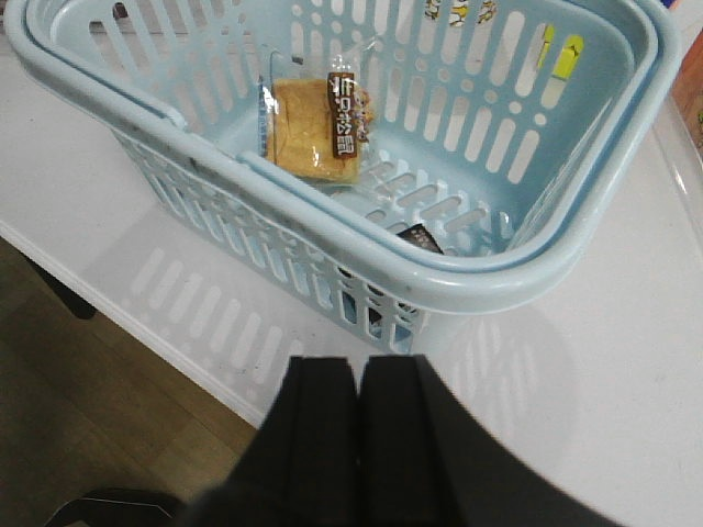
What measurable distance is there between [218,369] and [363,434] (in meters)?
0.304

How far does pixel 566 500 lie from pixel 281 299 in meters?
0.345

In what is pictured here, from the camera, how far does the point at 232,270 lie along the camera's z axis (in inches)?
16.43

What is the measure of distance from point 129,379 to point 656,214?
3.506 feet

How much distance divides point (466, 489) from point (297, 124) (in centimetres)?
36.6

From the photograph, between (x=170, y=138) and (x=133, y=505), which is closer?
(x=170, y=138)

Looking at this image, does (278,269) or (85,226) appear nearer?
(278,269)

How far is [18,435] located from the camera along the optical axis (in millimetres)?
1110

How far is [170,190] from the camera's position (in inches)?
14.91

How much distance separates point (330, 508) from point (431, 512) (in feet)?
0.044

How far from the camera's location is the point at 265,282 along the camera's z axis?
41.2 centimetres

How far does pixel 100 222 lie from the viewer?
0.438 metres

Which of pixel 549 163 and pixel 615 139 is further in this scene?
pixel 549 163

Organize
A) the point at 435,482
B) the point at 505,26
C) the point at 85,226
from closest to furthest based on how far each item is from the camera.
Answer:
the point at 435,482, the point at 505,26, the point at 85,226

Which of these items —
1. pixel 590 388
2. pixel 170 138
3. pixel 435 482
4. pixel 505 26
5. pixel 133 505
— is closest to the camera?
pixel 435 482

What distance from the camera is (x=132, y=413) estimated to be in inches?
44.68

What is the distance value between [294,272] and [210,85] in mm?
177

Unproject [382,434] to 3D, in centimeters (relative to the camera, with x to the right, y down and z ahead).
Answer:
(0.6, 3.0, 8.9)

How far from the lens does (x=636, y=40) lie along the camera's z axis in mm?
290

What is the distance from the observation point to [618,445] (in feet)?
1.163

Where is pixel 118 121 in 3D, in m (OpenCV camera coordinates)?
(-0.106, -0.060, 0.251)

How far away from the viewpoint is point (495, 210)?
44.0 centimetres

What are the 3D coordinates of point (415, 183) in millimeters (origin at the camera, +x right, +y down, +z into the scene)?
(57, -56, 455)
